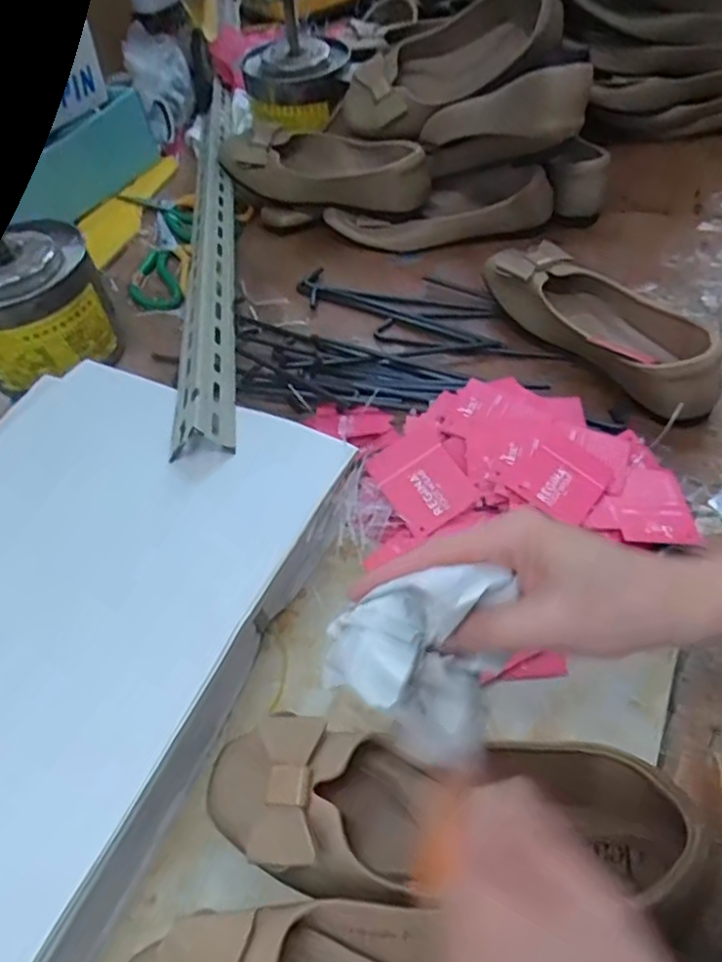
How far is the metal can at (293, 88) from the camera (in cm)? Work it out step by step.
Opposite edges: (241, 65), (350, 65)
Physical span across the line of sight ≈ 13.4 cm
Apparent span = 350 - 241 = 109 px
Focal length ≈ 690 px
Distance from the camera = focal length · physical span / apparent span = 690 · 13.4 / 109 = 84.8 cm
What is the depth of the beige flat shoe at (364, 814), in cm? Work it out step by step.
Opposite edges: (207, 798), (706, 847)
Physical span across the line of sight ≈ 26.2 cm
Apparent span = √((706 - 207)² + (847 - 798)²) = 501 px
Distance from the camera = focal length · physical span / apparent span = 690 · 26.2 / 501 = 36.1 cm
